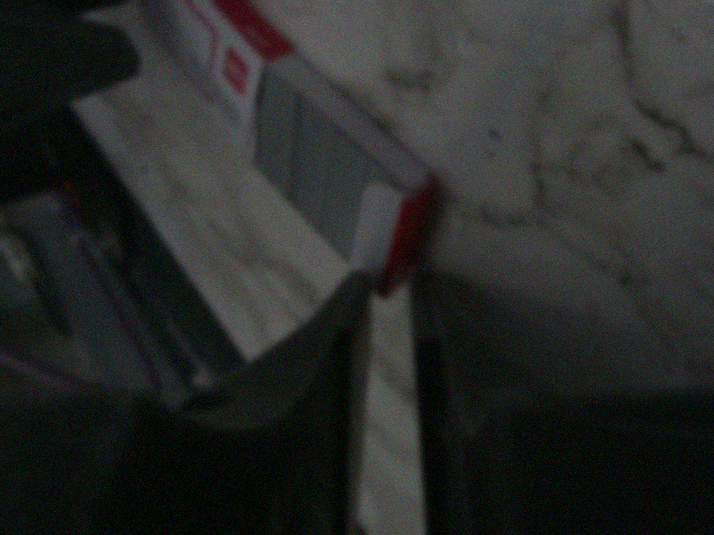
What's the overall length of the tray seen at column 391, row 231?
The true length of the tray seen at column 391, row 231, not its pixel size, is 5.8 centimetres.
